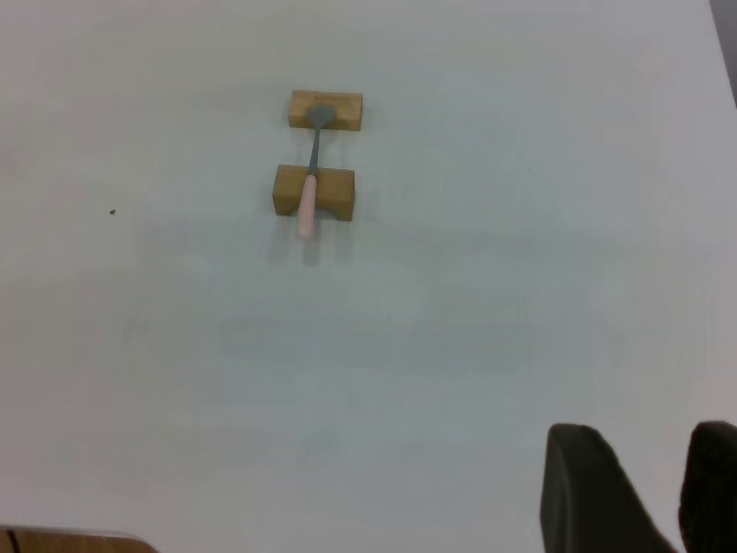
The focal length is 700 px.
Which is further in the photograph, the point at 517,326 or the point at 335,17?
the point at 335,17

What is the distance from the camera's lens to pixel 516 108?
610 mm

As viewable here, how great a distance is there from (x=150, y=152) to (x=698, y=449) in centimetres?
52.9

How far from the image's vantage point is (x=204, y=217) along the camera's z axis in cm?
54.9

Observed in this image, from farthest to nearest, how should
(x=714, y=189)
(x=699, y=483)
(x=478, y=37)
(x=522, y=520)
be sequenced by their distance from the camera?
1. (x=478, y=37)
2. (x=714, y=189)
3. (x=522, y=520)
4. (x=699, y=483)

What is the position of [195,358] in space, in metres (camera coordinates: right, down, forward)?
(-0.117, 0.054, 0.490)

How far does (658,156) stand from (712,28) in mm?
177

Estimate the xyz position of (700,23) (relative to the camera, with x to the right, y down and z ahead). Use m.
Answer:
(0.320, -0.245, 0.669)

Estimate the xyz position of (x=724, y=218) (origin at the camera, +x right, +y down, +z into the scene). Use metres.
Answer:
(0.286, -0.050, 0.558)

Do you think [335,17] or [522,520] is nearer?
[522,520]

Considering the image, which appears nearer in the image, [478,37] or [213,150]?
[213,150]

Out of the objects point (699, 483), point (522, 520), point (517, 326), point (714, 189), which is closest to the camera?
point (699, 483)

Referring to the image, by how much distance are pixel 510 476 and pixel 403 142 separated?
28.5 centimetres

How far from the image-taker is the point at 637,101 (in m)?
0.617

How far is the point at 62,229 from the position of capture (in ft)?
1.773

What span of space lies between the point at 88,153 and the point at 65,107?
57 mm

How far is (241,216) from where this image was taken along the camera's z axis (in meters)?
0.550

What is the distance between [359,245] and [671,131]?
0.951 ft

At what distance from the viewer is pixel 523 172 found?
57.6 centimetres

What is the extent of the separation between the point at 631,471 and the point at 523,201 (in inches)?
8.66

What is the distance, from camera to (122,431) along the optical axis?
464mm

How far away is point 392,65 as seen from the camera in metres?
0.633

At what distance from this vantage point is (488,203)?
1.838ft
